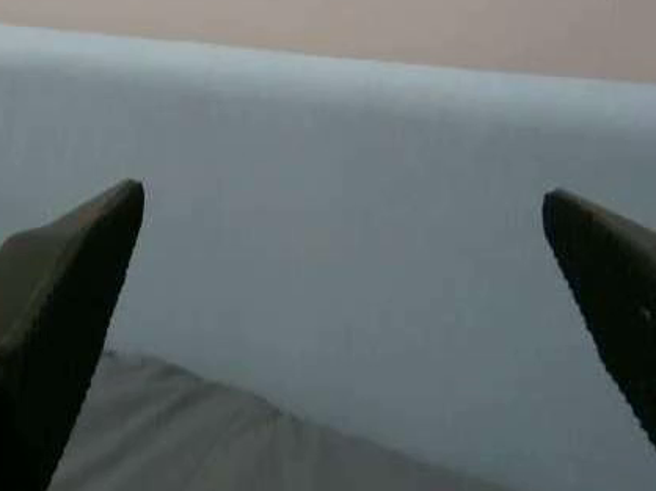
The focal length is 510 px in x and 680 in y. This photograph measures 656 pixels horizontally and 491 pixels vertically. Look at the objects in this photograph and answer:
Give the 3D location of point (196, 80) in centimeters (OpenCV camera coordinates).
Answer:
(-18.3, -17.2, 69.2)

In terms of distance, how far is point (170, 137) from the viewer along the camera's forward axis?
2.361 ft

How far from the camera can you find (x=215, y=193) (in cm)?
72.0

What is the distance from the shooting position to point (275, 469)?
23.01 inches

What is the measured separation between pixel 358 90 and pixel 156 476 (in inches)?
16.27

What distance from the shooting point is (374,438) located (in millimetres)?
731

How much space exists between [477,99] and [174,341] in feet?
1.714

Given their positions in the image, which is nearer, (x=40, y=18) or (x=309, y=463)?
(x=309, y=463)

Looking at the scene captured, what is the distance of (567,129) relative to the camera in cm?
58.2

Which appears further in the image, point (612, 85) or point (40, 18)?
point (40, 18)

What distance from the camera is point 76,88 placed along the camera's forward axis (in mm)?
745

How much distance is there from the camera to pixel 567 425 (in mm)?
650

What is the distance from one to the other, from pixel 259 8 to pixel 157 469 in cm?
51.2

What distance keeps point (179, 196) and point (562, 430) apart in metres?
0.560

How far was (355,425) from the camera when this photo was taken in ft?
2.421

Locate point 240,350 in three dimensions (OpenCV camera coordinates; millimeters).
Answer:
(-132, 117, 768)

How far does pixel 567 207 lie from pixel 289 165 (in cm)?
56.9

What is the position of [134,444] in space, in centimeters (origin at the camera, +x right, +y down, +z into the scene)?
(-23.2, 17.7, 60.4)

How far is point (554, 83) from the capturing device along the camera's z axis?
59.8 centimetres

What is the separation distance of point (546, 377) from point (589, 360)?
50 millimetres
